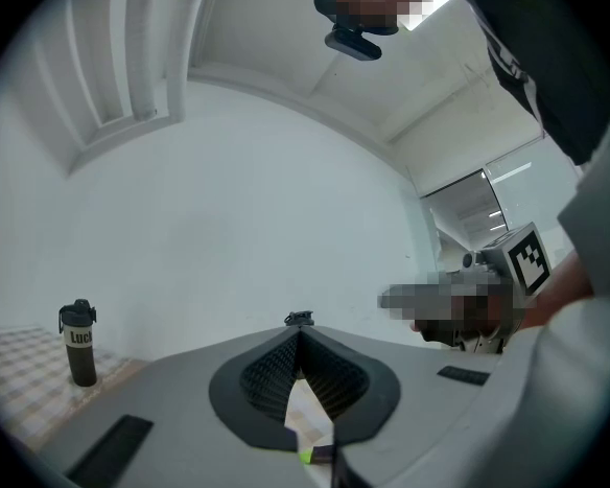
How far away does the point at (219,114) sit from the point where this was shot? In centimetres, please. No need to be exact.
Around 74 cm.
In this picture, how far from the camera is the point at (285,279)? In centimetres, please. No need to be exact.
Around 69 cm.
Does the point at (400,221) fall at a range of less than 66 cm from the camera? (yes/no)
No.
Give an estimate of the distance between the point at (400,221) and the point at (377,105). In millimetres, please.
Around 1927 mm.
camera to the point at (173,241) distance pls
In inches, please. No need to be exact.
Around 20 in.
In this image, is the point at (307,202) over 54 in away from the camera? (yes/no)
No.
